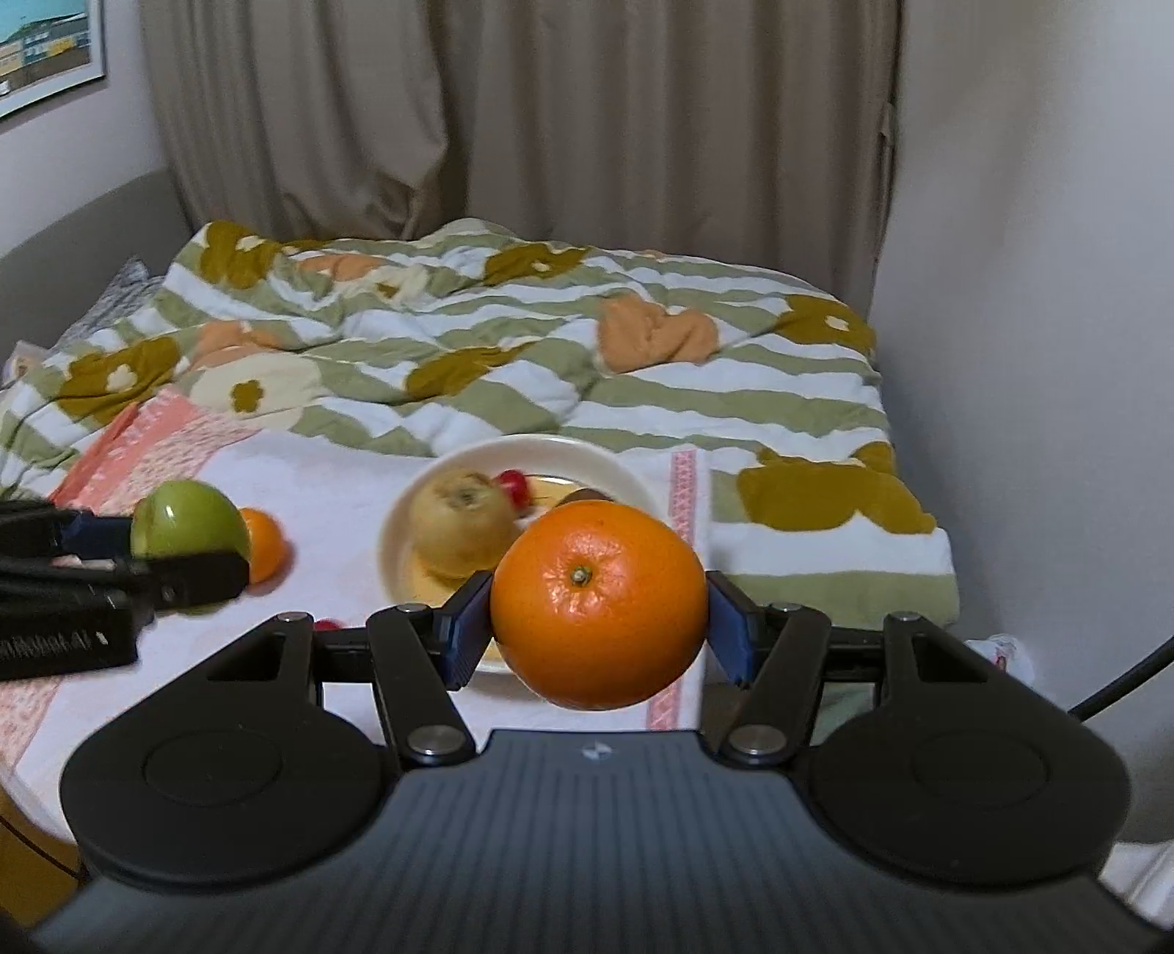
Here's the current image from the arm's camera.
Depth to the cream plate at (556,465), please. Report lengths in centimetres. Looks like 42.3 centimetres.
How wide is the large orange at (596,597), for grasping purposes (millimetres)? Something like 48 millimetres.
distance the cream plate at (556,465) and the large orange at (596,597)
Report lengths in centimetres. I get 31.3 centimetres.
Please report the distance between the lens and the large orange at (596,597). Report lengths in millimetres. Roughly 112 millimetres from the viewpoint.
